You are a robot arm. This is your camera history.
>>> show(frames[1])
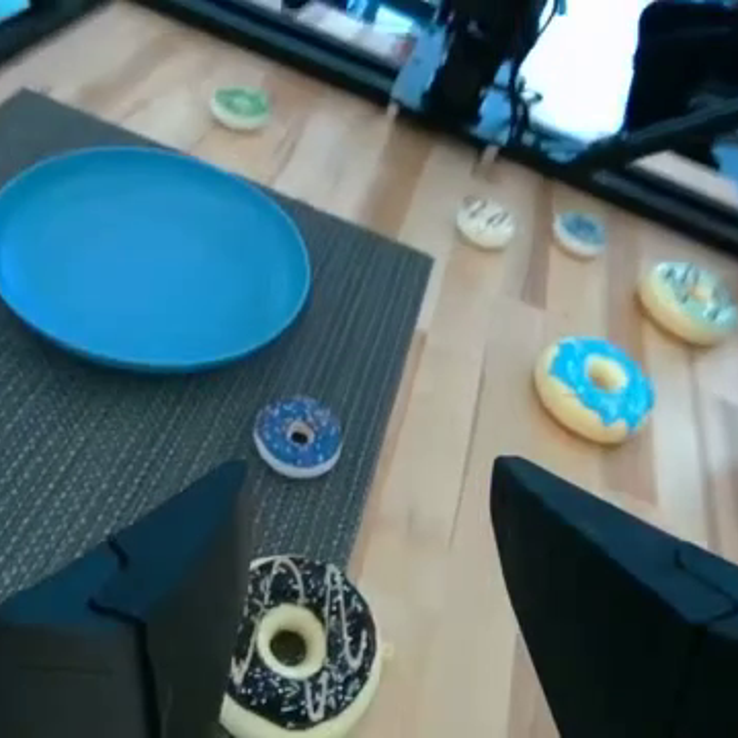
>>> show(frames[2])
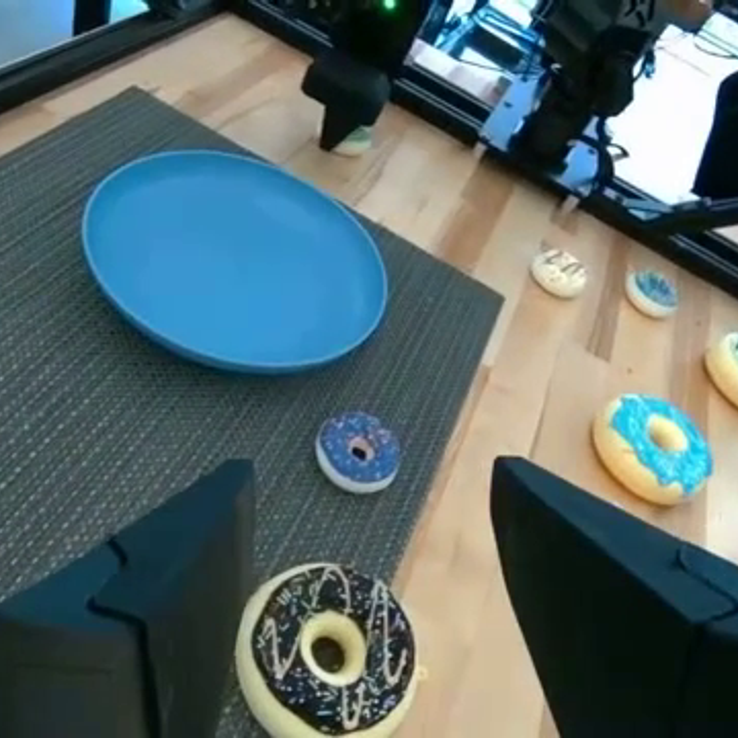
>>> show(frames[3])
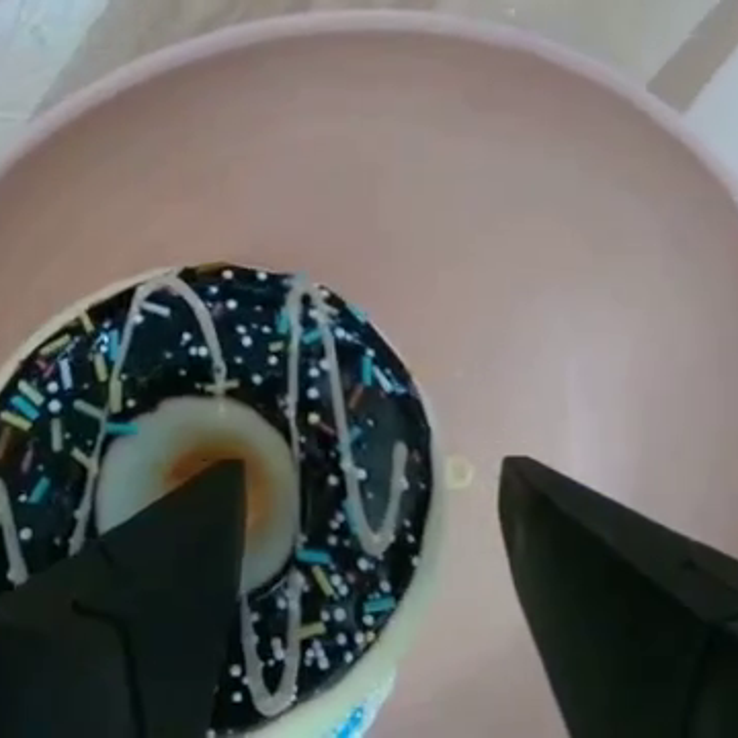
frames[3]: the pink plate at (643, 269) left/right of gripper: right
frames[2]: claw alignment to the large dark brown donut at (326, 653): 0.7 cm to the left / 16.2 cm down
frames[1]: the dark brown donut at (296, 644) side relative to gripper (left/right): left
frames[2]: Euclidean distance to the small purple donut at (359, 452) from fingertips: 27.9 cm
